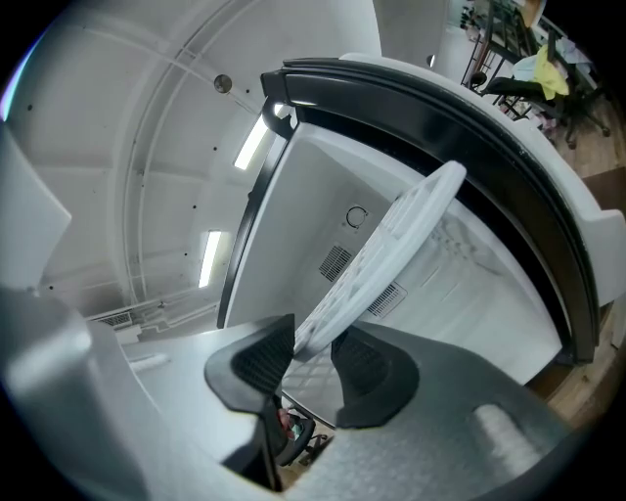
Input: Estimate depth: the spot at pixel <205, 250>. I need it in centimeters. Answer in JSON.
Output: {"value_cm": 191.8}
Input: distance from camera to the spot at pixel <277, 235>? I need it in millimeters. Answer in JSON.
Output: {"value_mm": 196}
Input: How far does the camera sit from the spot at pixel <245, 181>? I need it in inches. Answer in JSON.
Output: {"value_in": 107.7}
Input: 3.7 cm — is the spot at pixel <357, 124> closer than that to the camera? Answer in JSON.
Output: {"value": false}
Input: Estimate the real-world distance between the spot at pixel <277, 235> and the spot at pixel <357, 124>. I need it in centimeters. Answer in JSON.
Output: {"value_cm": 15.4}
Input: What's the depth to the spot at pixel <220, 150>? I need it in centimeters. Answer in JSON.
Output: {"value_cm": 192.6}
